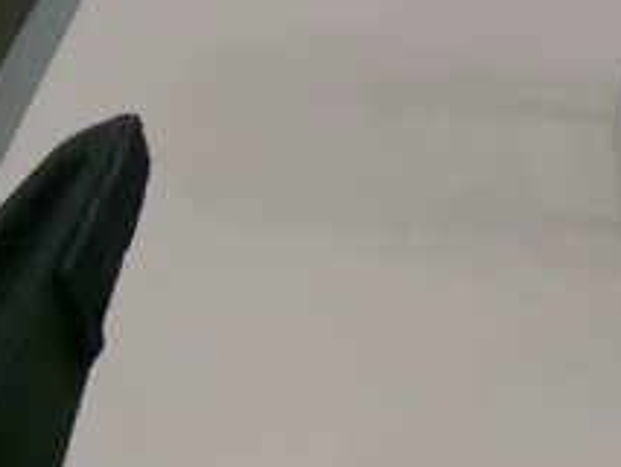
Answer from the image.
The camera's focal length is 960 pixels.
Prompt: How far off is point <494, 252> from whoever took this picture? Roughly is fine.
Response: 36 centimetres

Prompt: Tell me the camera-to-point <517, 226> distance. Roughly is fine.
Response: 37 centimetres

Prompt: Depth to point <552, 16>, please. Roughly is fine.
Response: 48 centimetres

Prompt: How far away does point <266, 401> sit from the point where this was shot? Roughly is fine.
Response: 33 centimetres

